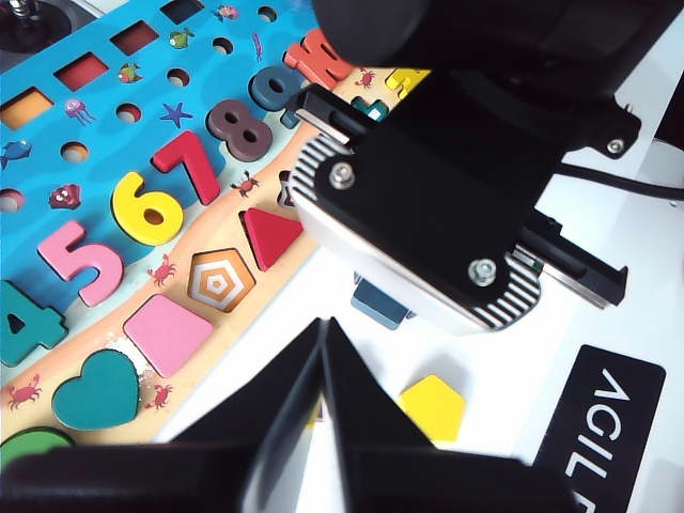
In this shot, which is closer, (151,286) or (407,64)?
(407,64)

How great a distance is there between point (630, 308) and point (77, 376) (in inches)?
15.40

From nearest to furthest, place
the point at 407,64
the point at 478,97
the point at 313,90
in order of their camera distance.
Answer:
the point at 407,64
the point at 478,97
the point at 313,90

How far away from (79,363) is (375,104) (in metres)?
0.259

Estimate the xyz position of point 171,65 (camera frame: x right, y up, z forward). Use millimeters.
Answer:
(-114, 122, 309)

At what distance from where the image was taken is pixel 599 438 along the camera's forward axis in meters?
0.341

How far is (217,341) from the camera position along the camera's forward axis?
0.894 feet

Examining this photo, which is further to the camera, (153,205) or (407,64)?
(153,205)

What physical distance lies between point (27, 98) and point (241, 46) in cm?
13.5

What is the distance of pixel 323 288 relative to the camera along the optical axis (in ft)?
1.004

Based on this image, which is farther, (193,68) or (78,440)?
(193,68)

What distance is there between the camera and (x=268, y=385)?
0.081 meters

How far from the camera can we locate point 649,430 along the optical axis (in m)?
0.352

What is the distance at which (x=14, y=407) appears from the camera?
231mm

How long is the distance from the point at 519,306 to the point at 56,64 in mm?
290

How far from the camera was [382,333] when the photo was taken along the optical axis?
304 millimetres

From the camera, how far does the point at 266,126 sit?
0.316m

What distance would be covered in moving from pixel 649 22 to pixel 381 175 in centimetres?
8.8

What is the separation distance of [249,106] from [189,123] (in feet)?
0.138

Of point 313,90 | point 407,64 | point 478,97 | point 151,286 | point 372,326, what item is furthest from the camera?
point 372,326

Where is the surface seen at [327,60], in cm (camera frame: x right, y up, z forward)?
(-1.7, 14.3, 35.3)

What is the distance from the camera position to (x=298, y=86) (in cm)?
34.0

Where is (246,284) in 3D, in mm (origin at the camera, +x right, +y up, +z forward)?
(-63, -16, 292)
